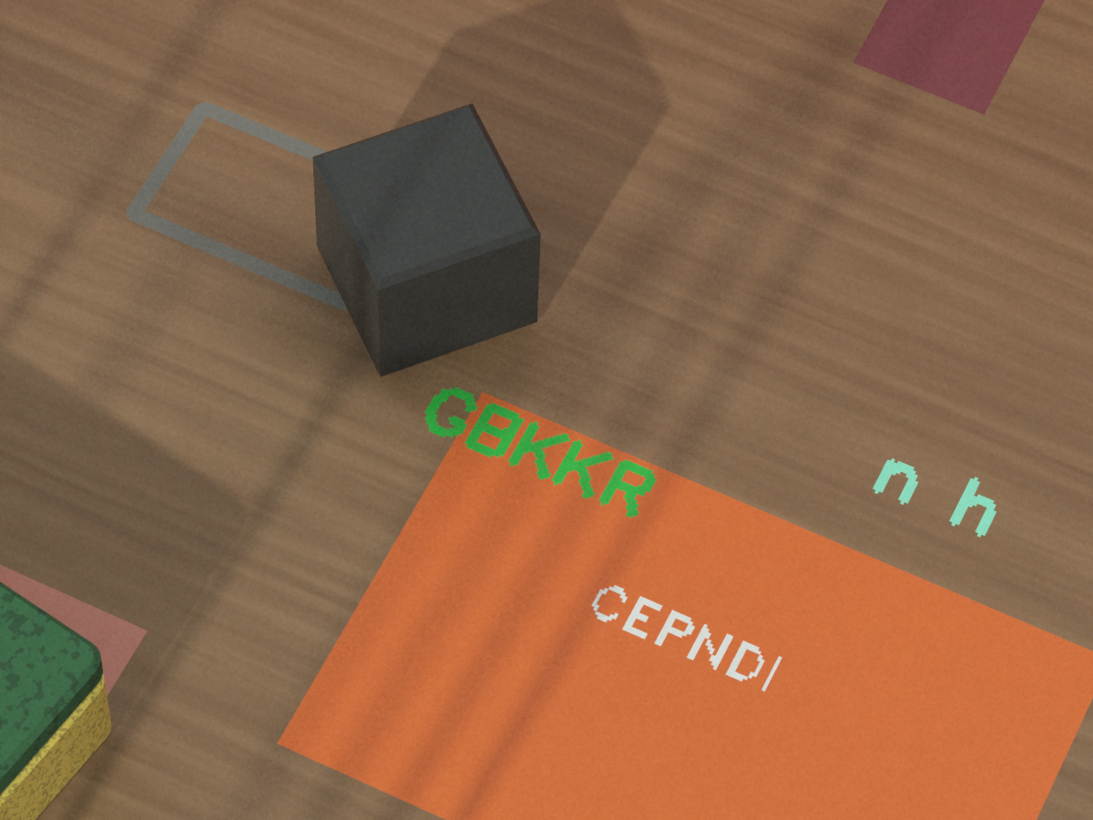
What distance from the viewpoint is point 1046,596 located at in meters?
0.61

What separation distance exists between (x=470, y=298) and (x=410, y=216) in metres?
0.02

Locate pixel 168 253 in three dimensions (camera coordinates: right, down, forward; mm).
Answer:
(-63, -26, 641)

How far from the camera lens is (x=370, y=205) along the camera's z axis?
0.61m

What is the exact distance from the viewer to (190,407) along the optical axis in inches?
24.61

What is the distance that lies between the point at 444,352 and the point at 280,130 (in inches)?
2.11

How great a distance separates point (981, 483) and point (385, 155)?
10.9cm

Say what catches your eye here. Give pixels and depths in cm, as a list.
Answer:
- cube [426,239]: 61.0 cm

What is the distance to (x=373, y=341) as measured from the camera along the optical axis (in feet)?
2.04

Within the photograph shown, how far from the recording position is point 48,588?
1.992 ft

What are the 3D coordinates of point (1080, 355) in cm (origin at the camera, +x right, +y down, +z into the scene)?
(8.8, -0.9, 63.5)

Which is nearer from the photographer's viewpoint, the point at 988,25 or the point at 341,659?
the point at 341,659

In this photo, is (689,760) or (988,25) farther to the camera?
(988,25)

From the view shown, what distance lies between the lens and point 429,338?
0.62m

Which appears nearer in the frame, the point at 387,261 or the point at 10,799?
the point at 10,799

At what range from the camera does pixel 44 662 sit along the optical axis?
57.2 centimetres

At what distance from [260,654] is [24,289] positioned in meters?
0.08

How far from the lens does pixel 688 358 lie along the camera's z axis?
0.63m
